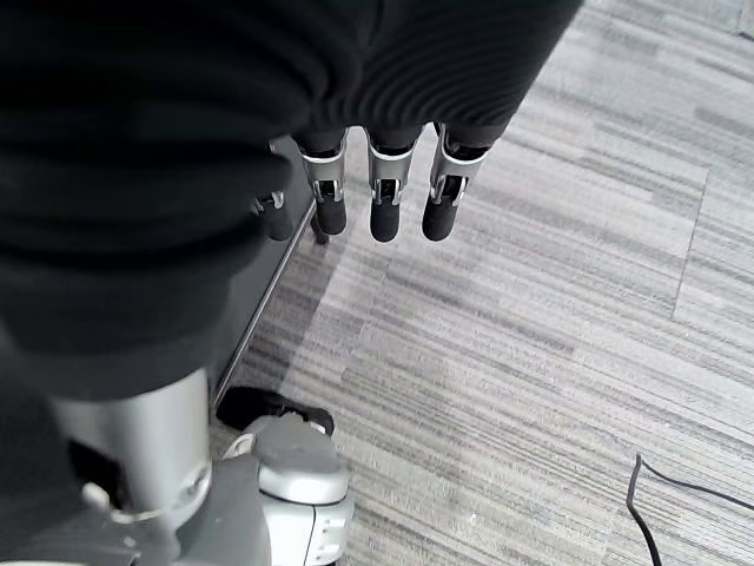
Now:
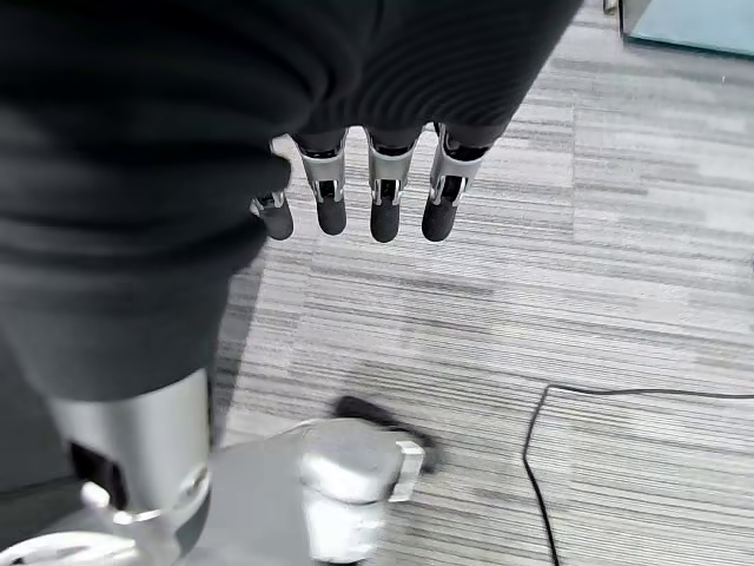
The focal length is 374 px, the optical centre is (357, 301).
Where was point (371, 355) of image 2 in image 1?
[430, 383]
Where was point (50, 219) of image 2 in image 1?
on the gripper
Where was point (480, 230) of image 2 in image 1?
[576, 280]
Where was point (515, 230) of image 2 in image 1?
[613, 290]
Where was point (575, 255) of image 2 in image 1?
[670, 333]
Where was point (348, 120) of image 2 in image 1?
on the gripper
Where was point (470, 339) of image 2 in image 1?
[536, 393]
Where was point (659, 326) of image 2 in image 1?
[734, 430]
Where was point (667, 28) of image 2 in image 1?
out of view
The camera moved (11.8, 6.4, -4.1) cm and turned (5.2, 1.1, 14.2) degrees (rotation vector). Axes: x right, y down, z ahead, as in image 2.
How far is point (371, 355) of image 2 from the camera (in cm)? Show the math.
Match in image 1: (430, 383)
Lens distortion: small
Corrected for the turn = (430, 383) rotated by (-5.2, -1.1, -14.2) degrees = (447, 398)
Disparity in x = 447 − 371 = 76 px
Pixels from centre = 447 − 357 = 90 px
Depth = (focal length × move right − pixels from centre × move ahead) ÷ disparity = (374 × 11.8 − 90 × (-4.1)) ÷ 76 = (4413.2 − (-369)) ÷ 76 = 4782.2 ÷ 76 = 62.9 cm
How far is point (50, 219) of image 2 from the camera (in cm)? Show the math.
Match in image 1: it moves with the camera, so can't triangulate
Depth by eye ≈ 5.0 cm
